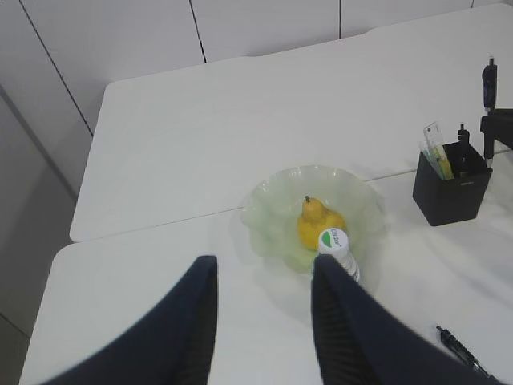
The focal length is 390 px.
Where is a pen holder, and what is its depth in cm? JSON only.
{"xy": [450, 200], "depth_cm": 58.6}
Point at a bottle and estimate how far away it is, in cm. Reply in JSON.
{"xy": [333, 241], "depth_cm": 41.3}
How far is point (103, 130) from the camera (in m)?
0.976
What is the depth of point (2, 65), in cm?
107.5
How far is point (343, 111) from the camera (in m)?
0.886
